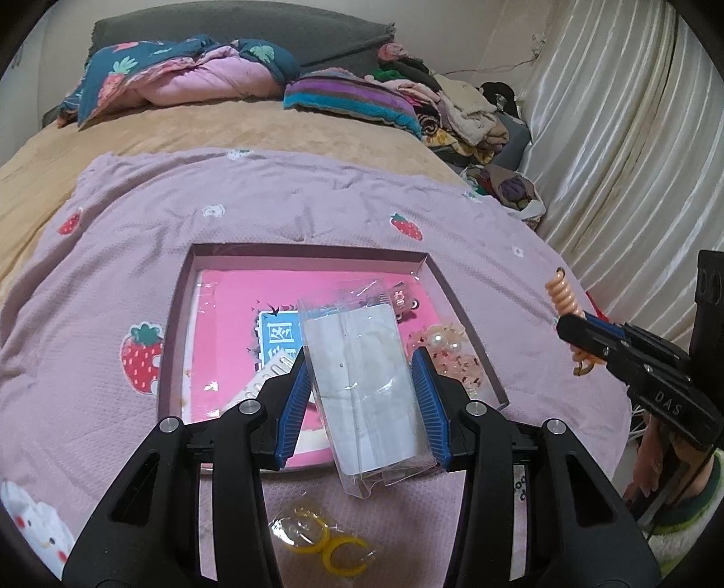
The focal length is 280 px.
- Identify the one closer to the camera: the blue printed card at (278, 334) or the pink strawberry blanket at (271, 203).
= blue printed card
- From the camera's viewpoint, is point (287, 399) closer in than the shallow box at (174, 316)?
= yes
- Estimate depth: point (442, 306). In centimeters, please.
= 34.0
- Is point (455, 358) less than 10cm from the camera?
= no
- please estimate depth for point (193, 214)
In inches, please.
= 12.9
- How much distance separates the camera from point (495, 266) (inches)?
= 18.2
